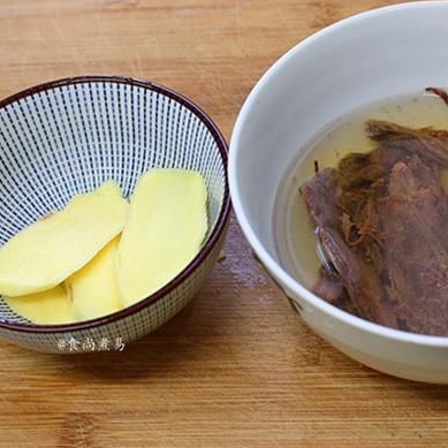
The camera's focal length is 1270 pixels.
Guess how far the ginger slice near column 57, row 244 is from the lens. about 480 millimetres
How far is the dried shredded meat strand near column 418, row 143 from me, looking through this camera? about 496 millimetres
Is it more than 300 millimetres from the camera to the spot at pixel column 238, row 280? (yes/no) yes
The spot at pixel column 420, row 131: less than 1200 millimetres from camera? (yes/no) yes
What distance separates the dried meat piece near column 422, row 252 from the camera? about 455 millimetres
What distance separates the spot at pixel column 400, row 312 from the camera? about 438 millimetres
